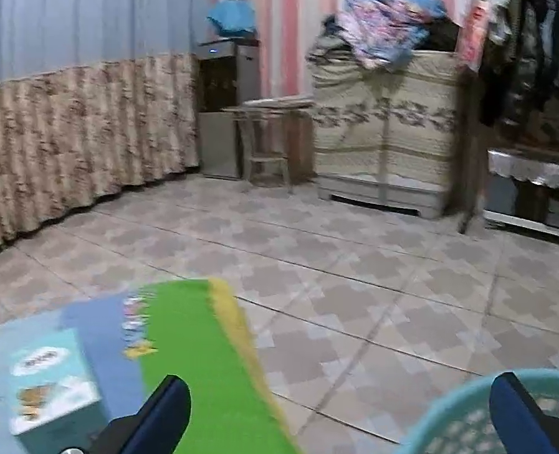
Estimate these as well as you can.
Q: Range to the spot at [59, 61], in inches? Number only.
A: 77.9
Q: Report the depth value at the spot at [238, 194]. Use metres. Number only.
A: 2.428
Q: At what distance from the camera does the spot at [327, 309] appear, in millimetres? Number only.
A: 1206
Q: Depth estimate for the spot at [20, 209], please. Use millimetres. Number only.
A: 1995
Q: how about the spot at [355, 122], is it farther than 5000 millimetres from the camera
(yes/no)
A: No
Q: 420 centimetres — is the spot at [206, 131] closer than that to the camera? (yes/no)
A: Yes
